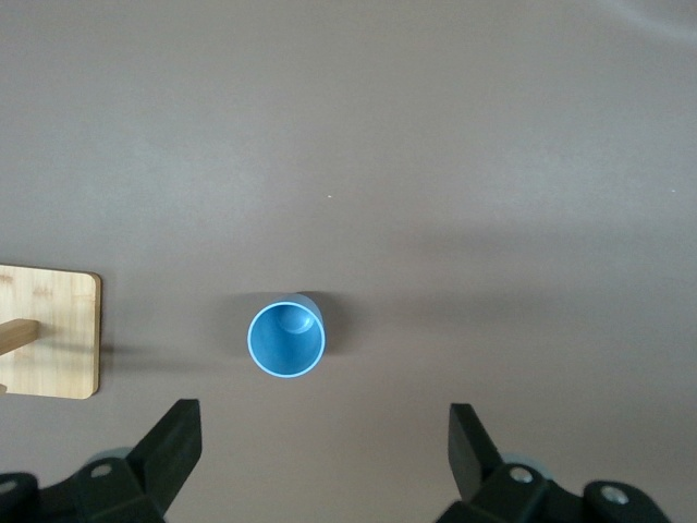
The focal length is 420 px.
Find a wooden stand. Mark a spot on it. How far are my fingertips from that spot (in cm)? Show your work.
Where the fingertips would meet: at (325, 426), depth ~ 16.4 cm
Wooden stand: at (49, 307), depth ~ 50.8 cm
Forward = object depth - fingertip depth = 50.8 - 16.4 = 34.4 cm
Right of the fingertips ~ -35.7 cm
Down from the fingertips ~ -1.2 cm
Distance = sqrt(forward**2 + right**2 + down**2) = sqrt(34.4**2 + (-35.7)**2 + (-1.2)**2) = 49.6 cm
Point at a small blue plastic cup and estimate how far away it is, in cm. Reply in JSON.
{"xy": [286, 338], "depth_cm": 52.3}
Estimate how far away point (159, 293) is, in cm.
52.0
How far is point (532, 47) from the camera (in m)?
0.50
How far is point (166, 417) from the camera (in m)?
0.13
